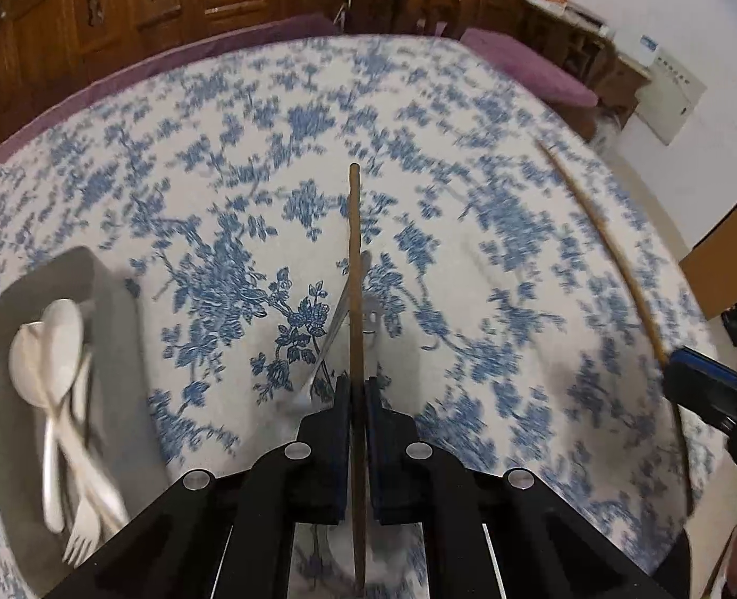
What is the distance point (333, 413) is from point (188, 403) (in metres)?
0.113

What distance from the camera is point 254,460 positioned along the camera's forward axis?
5.96 inches

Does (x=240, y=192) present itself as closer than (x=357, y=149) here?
Yes

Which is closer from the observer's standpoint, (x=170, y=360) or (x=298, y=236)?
(x=170, y=360)

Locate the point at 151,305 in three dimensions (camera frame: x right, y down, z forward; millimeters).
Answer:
(-144, 4, 183)

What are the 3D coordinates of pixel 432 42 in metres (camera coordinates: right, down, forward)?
(0.123, -0.472, 0.456)

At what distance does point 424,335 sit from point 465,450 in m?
0.073

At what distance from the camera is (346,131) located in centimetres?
28.1

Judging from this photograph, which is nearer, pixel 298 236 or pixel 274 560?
pixel 274 560

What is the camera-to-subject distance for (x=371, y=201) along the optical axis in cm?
24.0

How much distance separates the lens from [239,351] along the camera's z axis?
0.583ft

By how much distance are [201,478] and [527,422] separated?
7.13 inches

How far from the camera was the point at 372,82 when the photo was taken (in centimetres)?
33.9

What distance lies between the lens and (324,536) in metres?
0.136

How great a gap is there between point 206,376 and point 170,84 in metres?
0.427

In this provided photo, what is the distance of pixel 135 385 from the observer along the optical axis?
145 millimetres

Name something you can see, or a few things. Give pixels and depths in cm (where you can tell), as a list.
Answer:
- fork (78, 542)
- grey tray (119, 327): 14.6 cm
- brown chopstick (355, 262): 16.1 cm

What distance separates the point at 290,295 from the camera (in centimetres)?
19.8
